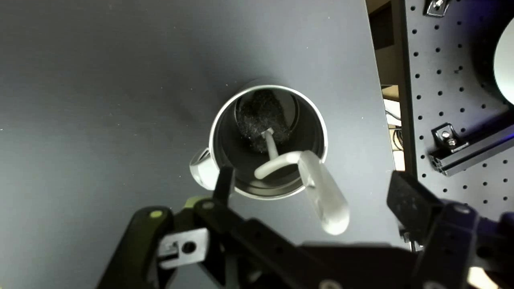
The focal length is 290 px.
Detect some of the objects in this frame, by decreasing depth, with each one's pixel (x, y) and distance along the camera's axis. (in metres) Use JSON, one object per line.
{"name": "metal pegboard", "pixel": [449, 78], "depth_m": 0.418}
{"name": "black metal bracket", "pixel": [454, 154], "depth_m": 0.413}

